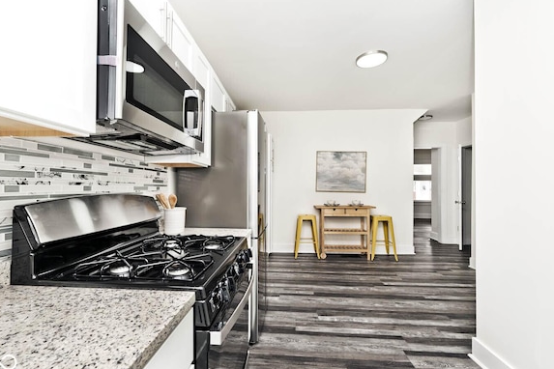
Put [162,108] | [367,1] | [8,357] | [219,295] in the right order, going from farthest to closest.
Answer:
[367,1]
[162,108]
[219,295]
[8,357]

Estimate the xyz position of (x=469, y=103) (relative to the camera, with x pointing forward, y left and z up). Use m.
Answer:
(4.57, -2.82, 1.19)

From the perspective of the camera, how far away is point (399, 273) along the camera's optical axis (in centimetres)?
397

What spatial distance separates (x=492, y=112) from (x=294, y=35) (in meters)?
1.55

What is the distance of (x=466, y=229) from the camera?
5.41 m

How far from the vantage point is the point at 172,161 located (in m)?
1.86

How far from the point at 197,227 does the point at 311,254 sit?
3.20 meters

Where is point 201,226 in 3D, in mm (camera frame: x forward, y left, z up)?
(2263, 560, -312)

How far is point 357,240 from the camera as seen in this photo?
5180mm

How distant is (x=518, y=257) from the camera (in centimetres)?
161

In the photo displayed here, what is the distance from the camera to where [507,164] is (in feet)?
5.57

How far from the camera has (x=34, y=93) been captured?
690 millimetres

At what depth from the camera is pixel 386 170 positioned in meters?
5.16

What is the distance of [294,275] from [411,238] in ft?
7.70

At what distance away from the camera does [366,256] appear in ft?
16.0

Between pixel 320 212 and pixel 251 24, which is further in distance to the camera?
pixel 320 212

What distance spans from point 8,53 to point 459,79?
4.14 meters

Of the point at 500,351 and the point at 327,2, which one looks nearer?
the point at 500,351

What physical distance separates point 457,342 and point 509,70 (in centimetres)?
182

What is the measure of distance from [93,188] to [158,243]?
41 centimetres

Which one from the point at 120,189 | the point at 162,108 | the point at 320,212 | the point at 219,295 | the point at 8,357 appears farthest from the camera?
the point at 320,212

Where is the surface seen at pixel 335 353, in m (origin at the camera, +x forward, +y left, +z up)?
(2.07, -0.39, -1.14)

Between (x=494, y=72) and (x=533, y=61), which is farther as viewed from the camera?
(x=494, y=72)
